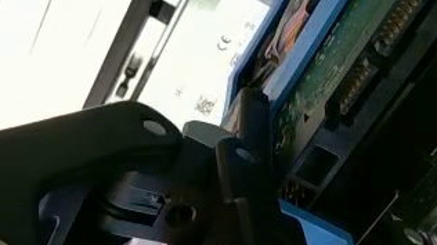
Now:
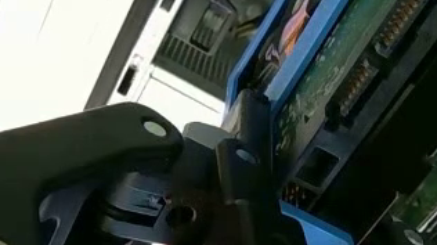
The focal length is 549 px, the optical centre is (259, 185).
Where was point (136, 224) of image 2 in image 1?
on the gripper
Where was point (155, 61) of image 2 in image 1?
out of view
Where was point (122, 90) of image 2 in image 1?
out of view
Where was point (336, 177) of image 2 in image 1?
moved
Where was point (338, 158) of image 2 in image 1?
moved
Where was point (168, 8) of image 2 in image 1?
out of view
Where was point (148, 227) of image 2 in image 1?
on the gripper
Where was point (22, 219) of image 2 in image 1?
on the gripper
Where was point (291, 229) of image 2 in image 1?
on the gripper
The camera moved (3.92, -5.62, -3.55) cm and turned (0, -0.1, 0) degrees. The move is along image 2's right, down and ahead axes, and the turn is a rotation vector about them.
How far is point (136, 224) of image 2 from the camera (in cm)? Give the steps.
Match in image 1: it moves with the camera, so can't triangulate
Estimated depth ~ 10.7 cm
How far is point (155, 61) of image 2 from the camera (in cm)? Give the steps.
Match in image 1: out of view, so can't triangulate
Estimated depth ~ 31.4 cm
